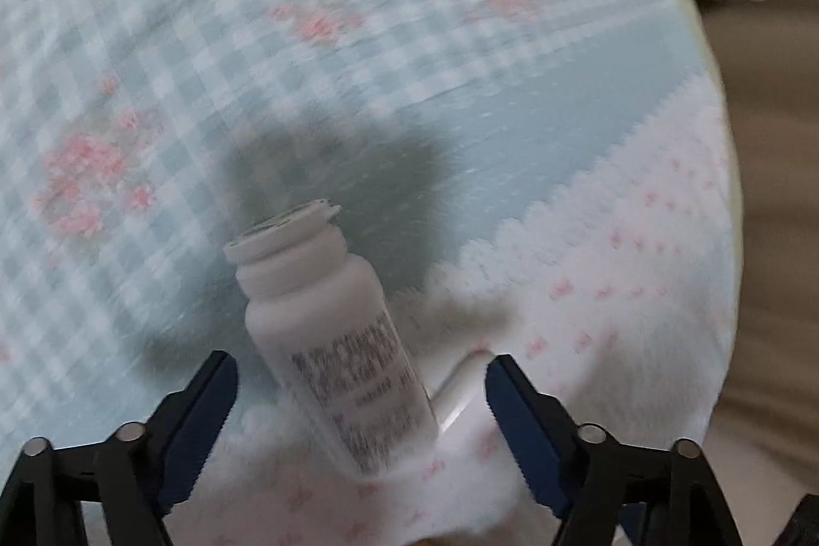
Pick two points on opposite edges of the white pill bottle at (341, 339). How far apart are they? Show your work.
Real size: about 4.2 cm
Edge pixels: (272, 374), (390, 315)
Size in pixels = sqrt((390 - 272)^2 + (374 - 315)^2) = 132 px
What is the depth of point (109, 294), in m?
0.12
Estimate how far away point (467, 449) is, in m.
0.19
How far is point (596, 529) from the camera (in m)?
0.04
